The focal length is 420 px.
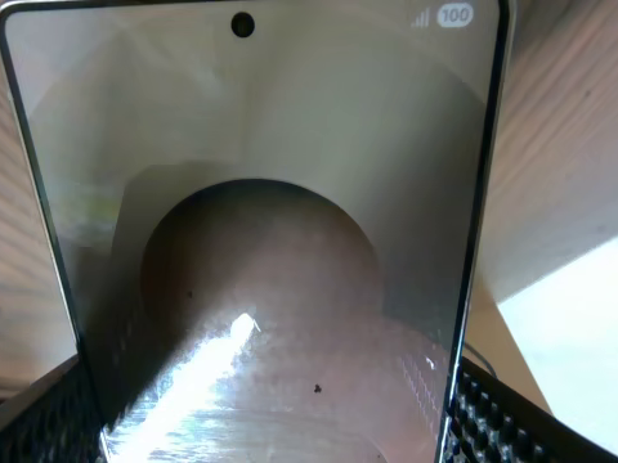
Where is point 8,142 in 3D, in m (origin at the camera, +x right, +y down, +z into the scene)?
(-0.081, -0.024, 0.106)

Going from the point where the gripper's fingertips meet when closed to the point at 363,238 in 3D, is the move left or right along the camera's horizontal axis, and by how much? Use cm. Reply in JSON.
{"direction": "right", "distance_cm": 1.7}

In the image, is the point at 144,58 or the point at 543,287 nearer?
the point at 144,58

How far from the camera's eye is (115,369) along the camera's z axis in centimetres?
8.4

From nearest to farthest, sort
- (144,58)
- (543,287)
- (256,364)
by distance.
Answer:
(144,58)
(256,364)
(543,287)

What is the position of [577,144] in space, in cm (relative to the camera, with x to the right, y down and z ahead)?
(14.2, -4.6, 23.2)

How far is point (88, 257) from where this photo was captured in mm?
75

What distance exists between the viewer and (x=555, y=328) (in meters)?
0.800

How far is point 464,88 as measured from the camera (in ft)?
0.217

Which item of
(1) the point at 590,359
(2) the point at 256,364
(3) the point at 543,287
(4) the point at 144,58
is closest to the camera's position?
(4) the point at 144,58

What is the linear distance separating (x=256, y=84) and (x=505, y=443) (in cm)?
7.7

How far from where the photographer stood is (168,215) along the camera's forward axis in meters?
0.072

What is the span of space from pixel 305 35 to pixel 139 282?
5.2cm

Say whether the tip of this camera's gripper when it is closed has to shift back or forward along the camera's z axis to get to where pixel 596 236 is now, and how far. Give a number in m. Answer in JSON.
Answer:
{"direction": "forward", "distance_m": 0.434}

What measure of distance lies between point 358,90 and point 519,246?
433mm

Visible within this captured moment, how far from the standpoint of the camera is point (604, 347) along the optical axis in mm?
685

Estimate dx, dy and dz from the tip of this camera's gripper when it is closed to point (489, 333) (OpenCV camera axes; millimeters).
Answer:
(417, 199, 883)

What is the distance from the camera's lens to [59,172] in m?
0.068

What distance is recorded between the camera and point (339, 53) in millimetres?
64

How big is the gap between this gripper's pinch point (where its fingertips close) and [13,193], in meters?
0.102

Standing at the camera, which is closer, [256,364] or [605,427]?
[256,364]

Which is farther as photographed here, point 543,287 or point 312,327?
point 543,287

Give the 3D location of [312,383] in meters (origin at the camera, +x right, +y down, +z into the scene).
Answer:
(0.001, 0.032, 0.087)

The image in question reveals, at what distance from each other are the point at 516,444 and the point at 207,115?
7.7cm

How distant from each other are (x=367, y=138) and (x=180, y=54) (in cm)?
3.2

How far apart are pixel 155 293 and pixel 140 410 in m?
0.030

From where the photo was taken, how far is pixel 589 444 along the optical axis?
0.061m
